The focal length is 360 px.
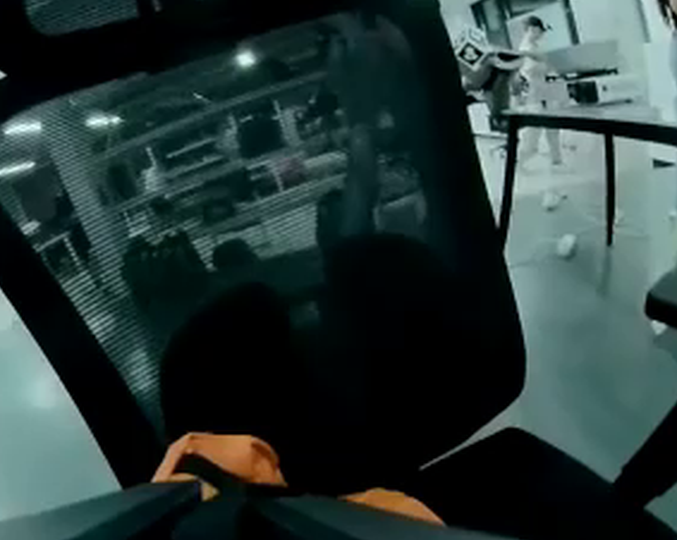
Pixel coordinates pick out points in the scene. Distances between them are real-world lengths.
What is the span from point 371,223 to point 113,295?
0.832 feet

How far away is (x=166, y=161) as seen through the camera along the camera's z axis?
30.1 centimetres

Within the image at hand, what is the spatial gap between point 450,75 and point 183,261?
1.092ft

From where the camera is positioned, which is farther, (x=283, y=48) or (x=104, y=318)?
(x=283, y=48)

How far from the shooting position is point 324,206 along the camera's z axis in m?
0.351

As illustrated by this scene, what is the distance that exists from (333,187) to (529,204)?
9.127ft

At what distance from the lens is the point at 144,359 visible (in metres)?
0.284

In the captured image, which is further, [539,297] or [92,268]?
[539,297]

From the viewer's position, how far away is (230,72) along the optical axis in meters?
0.324

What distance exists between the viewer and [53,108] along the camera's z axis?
25.2cm

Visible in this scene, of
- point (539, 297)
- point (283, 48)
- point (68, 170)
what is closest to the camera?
point (68, 170)

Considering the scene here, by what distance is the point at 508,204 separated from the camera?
1.551 meters

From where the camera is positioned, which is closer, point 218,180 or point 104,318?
point 104,318

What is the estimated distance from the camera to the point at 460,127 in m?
0.379

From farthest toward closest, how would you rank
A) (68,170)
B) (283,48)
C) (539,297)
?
(539,297)
(283,48)
(68,170)

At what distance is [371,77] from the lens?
0.360 meters

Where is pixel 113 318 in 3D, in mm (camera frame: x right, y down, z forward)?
(-196, 42, 274)

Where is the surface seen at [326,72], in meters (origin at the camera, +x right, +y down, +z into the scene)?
(-0.003, -0.197, 0.350)

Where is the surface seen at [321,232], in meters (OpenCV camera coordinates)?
(-0.015, -0.035, 0.349)

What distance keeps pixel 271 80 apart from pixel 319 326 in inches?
9.65

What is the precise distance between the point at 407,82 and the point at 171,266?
0.299 metres

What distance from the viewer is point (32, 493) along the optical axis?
99.5 cm

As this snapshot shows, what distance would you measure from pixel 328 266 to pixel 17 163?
307 millimetres
